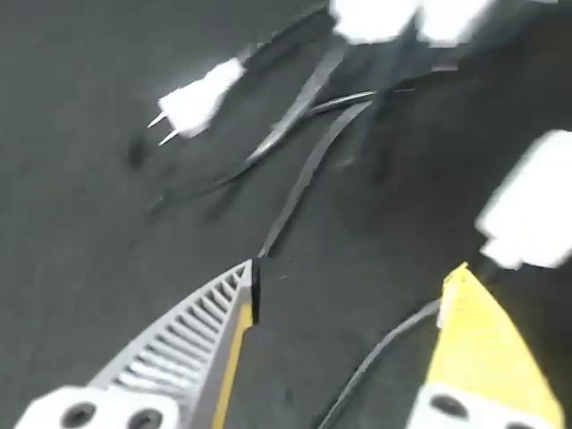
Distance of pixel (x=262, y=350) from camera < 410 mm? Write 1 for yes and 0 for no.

1

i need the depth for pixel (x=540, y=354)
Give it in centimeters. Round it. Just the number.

18

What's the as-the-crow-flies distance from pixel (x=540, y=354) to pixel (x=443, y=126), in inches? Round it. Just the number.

5

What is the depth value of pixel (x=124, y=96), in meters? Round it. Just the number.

0.29

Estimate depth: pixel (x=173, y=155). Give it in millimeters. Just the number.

268

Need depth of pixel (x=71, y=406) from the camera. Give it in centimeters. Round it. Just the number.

7

